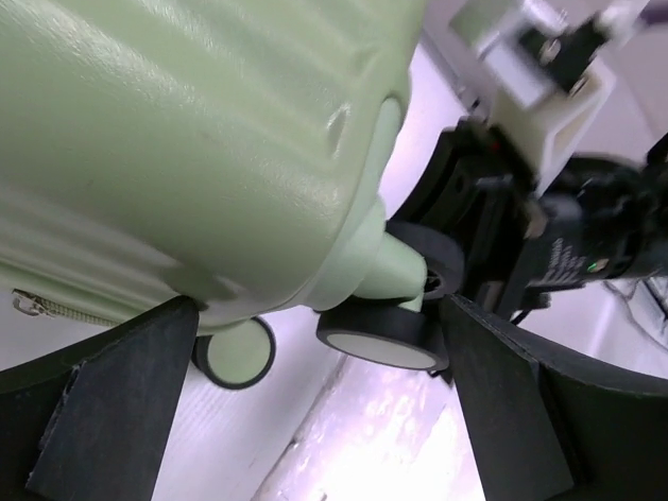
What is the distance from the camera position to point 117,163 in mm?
88

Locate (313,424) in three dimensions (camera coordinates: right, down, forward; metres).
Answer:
(-0.018, 0.152, 0.359)

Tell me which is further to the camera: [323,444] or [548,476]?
[323,444]

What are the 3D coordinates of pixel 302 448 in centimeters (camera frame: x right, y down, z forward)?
(-2.7, 16.9, 34.9)

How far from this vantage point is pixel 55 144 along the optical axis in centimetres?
8.3

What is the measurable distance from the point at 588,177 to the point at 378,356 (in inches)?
5.01

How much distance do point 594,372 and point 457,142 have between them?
13.3cm

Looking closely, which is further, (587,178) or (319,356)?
(319,356)

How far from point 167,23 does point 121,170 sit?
34 mm

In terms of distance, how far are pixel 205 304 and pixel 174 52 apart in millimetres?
82

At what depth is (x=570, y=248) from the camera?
0.187 m

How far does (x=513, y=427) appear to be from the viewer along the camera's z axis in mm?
92

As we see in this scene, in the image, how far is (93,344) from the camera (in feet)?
0.319

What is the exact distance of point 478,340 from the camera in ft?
0.374

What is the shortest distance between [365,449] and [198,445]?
0.156 meters

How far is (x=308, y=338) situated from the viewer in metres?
0.374

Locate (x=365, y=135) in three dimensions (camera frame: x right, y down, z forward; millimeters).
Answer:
(9, -32, 115)

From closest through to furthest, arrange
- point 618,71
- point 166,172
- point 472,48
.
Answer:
point 166,172 < point 472,48 < point 618,71

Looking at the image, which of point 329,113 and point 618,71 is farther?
point 618,71

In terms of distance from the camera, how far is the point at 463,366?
0.417 feet

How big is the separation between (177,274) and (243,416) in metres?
0.246

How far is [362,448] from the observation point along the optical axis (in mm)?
380

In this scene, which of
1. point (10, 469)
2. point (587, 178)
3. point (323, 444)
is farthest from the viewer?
point (323, 444)
